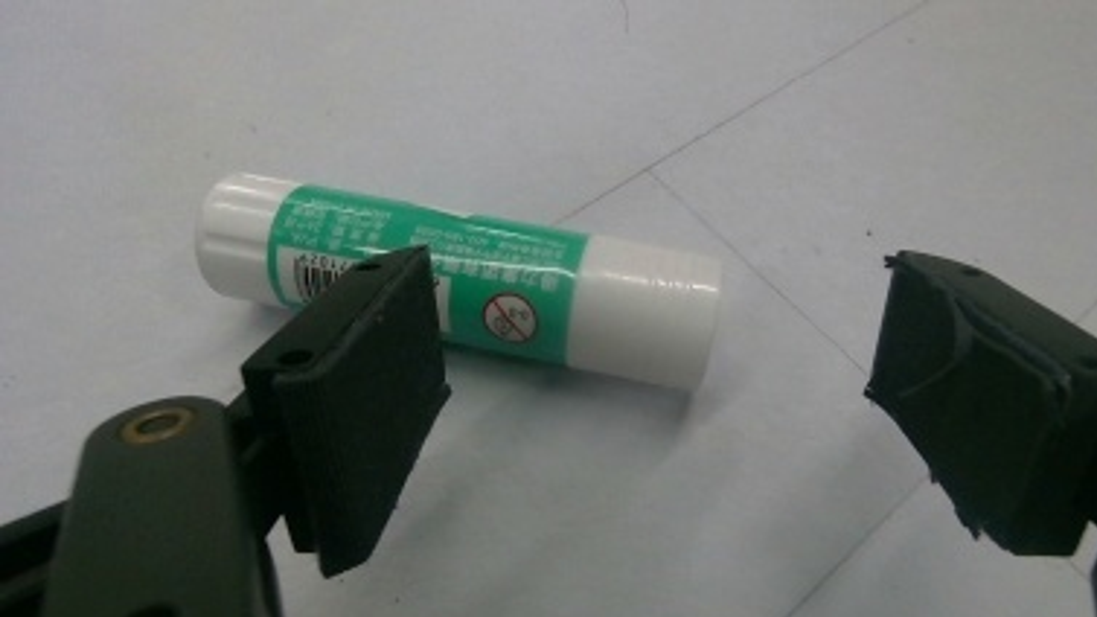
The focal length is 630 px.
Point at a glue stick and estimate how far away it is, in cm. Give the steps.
Pixel: (481, 277)
Opposite edges: (200, 224), (713, 327)
Apparent size = sqrt((713 - 200)^2 + (327 - 224)^2) = 523 px
True size: about 9.7 cm
Depth = focal length * true size / apparent size = 630 * 9.7 / 523 = 11.7 cm
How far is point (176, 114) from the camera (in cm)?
15.7
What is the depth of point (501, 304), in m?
0.114
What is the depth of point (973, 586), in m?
0.113
